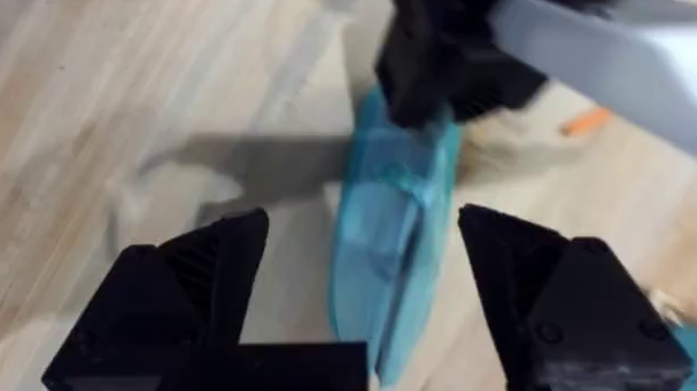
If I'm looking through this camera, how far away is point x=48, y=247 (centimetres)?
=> 31.6 cm
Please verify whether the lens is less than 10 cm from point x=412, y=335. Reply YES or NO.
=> NO
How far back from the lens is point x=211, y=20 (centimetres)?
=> 30.5 cm
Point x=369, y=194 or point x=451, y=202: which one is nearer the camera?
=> Point x=369, y=194
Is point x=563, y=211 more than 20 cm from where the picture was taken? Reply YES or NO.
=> YES
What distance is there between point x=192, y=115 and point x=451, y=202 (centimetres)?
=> 21.8 cm
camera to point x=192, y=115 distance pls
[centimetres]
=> 31.5 cm
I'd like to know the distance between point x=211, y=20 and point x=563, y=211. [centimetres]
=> 33.1 cm
